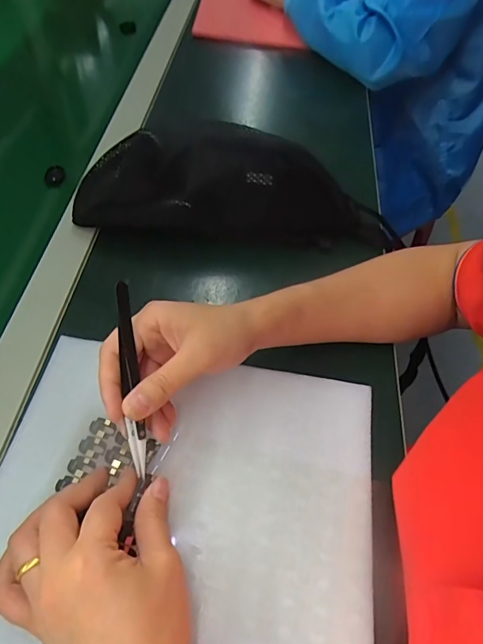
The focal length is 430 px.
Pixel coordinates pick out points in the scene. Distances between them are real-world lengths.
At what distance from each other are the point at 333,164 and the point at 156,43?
363mm

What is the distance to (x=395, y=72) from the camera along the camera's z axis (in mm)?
628

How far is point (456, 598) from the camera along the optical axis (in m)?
0.194

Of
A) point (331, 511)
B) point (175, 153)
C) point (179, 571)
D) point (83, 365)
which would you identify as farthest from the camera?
point (175, 153)

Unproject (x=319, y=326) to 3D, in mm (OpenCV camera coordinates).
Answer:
(62, 4, 343)

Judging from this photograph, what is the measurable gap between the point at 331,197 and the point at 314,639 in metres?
0.373

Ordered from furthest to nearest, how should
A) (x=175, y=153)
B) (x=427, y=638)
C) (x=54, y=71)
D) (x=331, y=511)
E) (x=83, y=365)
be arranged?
1. (x=54, y=71)
2. (x=175, y=153)
3. (x=83, y=365)
4. (x=331, y=511)
5. (x=427, y=638)

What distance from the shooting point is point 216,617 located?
0.853 ft

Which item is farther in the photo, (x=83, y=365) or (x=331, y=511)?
(x=83, y=365)

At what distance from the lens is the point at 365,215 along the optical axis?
0.465m

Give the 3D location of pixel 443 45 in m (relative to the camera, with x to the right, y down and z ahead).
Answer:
(0.301, -0.411, 0.642)

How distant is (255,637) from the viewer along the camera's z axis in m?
0.256

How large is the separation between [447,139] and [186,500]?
0.808m

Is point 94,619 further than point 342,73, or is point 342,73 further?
point 342,73

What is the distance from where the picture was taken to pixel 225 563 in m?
0.275

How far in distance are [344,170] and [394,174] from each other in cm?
13.3

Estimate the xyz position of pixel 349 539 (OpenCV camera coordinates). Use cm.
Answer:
(7.2, 14.5, 28.9)

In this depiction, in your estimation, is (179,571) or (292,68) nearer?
(179,571)

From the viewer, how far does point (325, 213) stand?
44.4 cm

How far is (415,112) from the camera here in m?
0.747

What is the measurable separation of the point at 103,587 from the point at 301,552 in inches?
5.12

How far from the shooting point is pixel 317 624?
0.261m

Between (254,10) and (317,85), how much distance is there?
22.9 centimetres
